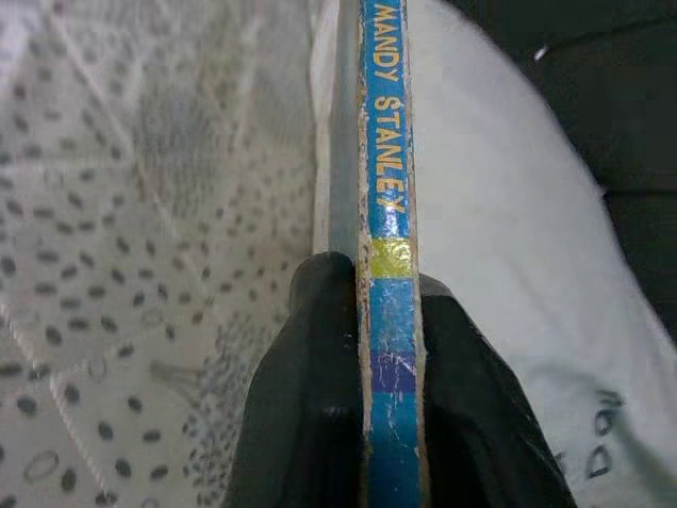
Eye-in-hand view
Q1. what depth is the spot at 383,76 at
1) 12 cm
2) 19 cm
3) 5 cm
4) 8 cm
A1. 4

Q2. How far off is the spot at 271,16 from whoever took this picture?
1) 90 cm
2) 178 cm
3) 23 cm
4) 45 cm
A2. 4

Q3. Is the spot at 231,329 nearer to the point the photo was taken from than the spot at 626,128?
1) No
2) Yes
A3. 2

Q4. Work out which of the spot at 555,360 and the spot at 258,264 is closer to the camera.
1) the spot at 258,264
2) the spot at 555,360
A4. 2

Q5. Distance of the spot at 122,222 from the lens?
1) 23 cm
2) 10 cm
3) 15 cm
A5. 1

